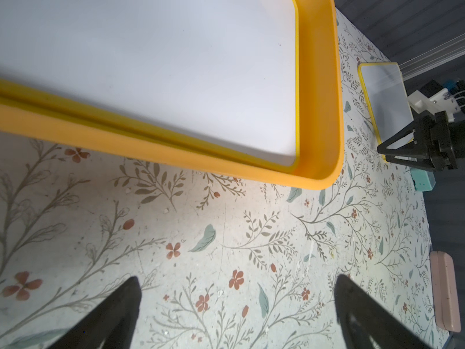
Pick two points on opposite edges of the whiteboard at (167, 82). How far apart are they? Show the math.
Actual size ≈ 21.2 cm
Edge pixels: (19, 82), (295, 82)
Size in the image = 295 − 19 = 276 px
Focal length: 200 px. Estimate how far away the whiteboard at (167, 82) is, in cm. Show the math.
Distance = focal length × actual size / size in the image = 200 × 21.2 / 276 = 15.4 cm
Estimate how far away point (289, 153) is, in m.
0.194
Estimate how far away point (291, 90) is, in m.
0.210
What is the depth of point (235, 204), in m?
0.195
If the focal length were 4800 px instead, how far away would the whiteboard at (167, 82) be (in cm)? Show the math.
Distance = focal length × actual size / size in the image = 4800 × 21.2 / 276 = 368.7 cm
